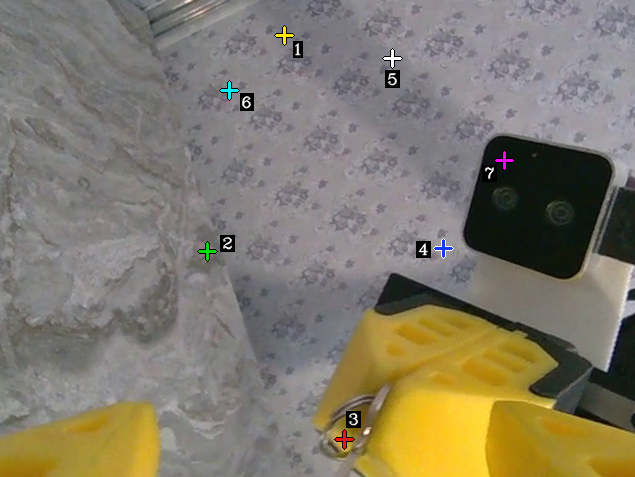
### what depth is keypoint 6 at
74 cm

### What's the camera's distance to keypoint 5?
68 cm

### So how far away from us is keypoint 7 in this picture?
17 cm

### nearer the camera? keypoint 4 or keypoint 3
Keypoint 3

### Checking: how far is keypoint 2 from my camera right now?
63 cm

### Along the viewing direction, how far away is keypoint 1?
72 cm

